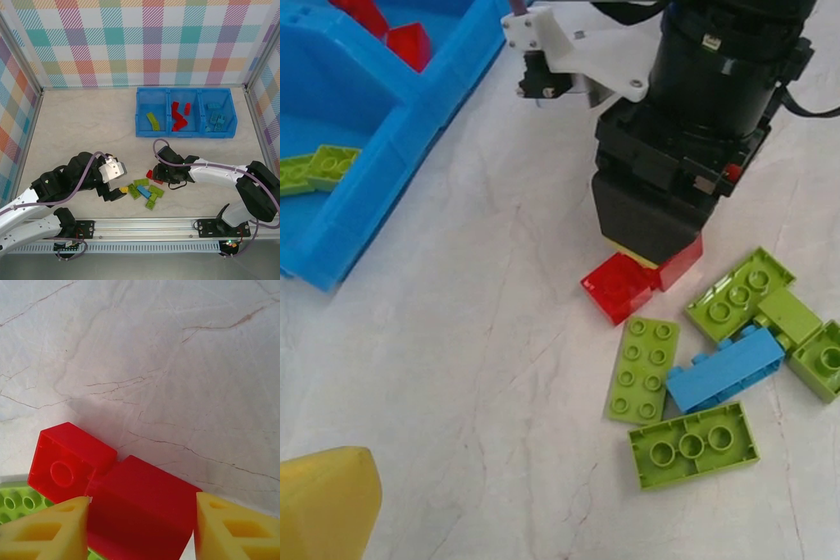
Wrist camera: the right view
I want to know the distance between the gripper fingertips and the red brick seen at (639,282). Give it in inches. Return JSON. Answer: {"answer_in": 8.7}
